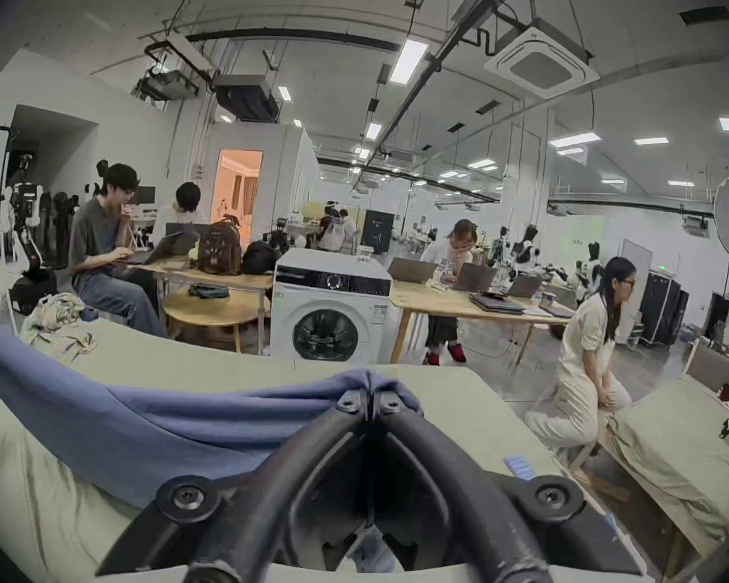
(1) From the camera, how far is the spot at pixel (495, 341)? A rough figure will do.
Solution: 2.9 meters
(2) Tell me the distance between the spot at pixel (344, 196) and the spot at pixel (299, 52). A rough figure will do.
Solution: 4.4 meters
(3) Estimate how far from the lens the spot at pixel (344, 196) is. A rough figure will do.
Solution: 7.7 meters
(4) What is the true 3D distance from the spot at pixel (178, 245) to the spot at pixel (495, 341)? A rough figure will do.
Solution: 3.2 meters
